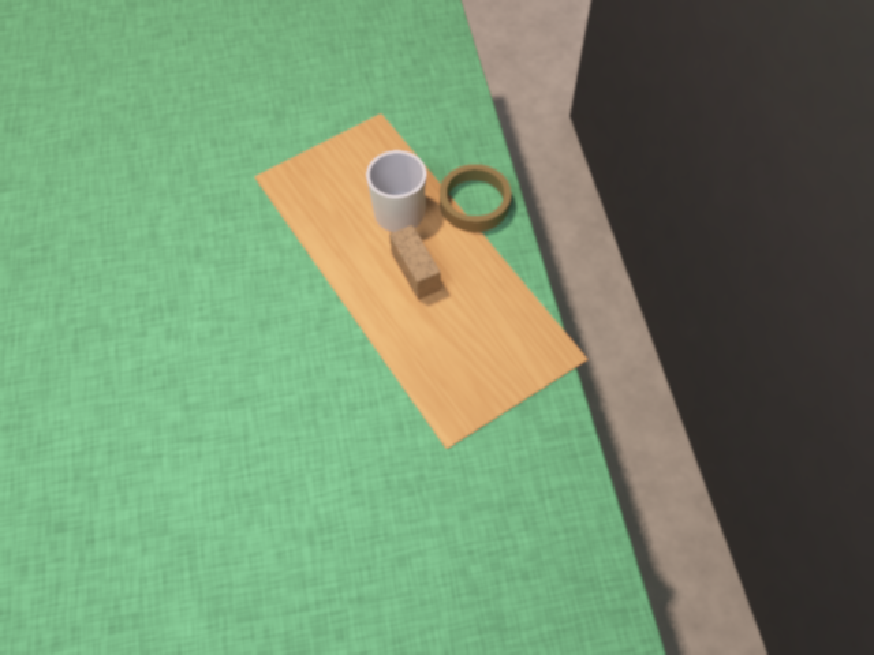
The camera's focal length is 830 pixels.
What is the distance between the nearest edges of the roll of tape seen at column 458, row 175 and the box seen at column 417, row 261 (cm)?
5.7
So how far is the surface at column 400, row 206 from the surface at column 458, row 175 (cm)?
11.4
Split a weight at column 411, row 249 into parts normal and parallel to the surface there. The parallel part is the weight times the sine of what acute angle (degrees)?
0
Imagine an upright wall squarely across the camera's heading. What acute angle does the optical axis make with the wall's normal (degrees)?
62
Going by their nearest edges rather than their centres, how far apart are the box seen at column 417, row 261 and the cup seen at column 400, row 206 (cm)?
2.1
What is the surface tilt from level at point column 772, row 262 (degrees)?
90
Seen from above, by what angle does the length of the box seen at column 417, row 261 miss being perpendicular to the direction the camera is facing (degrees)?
63
